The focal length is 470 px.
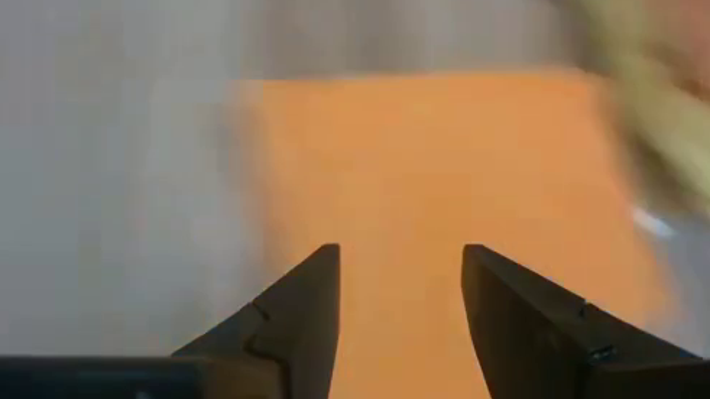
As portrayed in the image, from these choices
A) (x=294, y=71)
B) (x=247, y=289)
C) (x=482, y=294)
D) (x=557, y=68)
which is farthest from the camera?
(x=557, y=68)

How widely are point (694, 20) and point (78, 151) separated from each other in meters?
0.293

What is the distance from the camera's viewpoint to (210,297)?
16.8 cm

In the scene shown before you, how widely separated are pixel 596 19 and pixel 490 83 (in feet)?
0.355

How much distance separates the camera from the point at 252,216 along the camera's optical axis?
181 millimetres

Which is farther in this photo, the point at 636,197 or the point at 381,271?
the point at 636,197

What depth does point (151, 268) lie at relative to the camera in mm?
161

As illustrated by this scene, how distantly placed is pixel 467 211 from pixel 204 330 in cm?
12.1

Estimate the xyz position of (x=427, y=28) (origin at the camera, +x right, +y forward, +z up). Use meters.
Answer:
(0.038, 0.244, 0.091)

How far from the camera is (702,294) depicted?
0.301 metres

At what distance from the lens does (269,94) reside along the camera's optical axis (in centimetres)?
19.5

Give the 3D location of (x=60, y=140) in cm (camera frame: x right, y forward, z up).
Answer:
(-9.9, 15.6, 2.0)

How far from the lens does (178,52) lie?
0.181 metres

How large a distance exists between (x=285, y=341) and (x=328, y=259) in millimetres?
33

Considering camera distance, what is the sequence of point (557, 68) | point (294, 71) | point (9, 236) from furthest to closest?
point (557, 68), point (294, 71), point (9, 236)

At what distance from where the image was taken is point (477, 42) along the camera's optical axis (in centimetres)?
25.8

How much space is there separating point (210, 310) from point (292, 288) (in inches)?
3.88

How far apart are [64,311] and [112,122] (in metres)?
0.065

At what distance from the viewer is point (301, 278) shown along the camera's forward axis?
0.085 meters

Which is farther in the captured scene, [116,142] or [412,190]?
[412,190]

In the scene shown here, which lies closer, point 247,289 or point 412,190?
point 247,289

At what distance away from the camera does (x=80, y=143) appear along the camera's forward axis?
159 millimetres

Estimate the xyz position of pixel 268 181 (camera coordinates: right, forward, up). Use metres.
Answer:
(-0.034, 0.186, 0.007)
